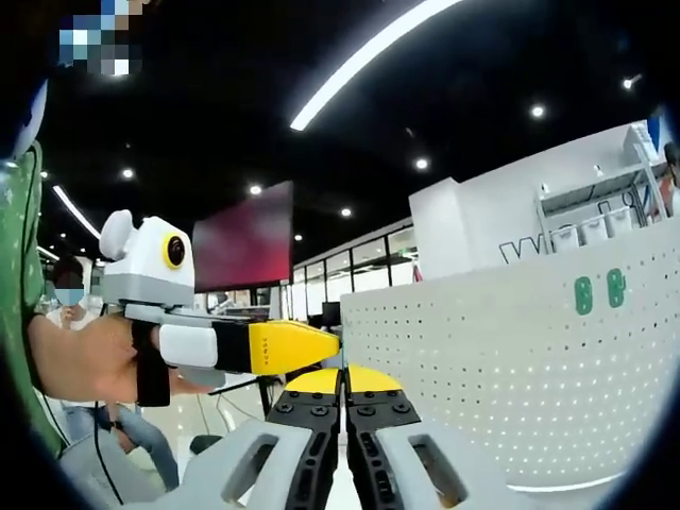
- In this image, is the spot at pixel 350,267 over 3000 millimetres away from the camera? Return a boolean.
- True
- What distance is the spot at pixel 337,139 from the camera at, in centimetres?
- Approximately 254.9 centimetres.
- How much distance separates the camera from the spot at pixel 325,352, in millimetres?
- Approximately 115 millimetres.
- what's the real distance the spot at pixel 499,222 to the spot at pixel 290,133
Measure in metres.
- Approximately 2.702 metres.
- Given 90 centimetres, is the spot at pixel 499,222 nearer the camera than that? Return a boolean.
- False
